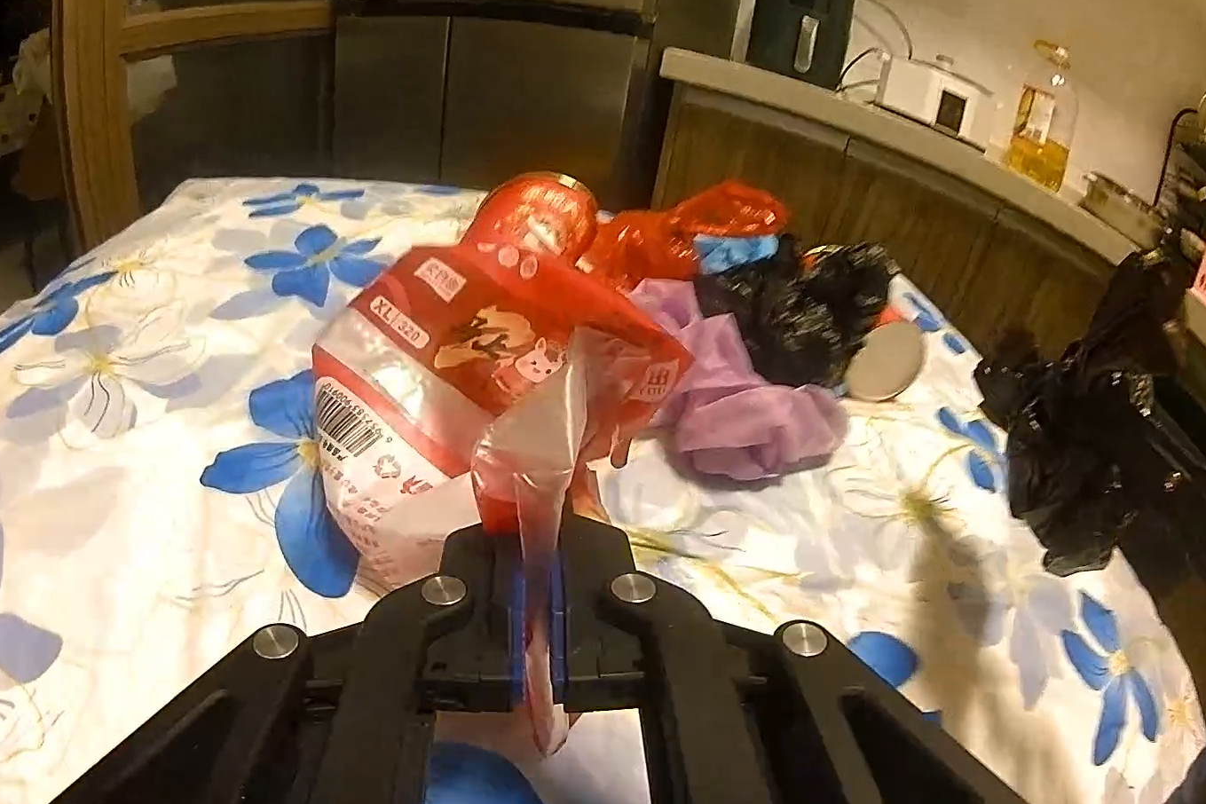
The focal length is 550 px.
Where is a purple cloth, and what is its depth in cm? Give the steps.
Location: (734, 424)
Endpoints: (675, 443), (747, 352)
Size in the image = √((747 - 675)² + (443 - 352)²) = 116 px
Actual size ≈ 4.5 cm
Depth = focal length · actual size / size in the image = 550 · 4.5 / 116 = 21.3 cm
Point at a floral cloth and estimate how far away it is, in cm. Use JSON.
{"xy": [103, 504], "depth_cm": 14.1}
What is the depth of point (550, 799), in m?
0.101
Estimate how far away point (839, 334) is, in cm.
21.2
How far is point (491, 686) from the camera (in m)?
0.065
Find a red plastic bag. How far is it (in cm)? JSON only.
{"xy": [645, 243], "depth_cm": 27.6}
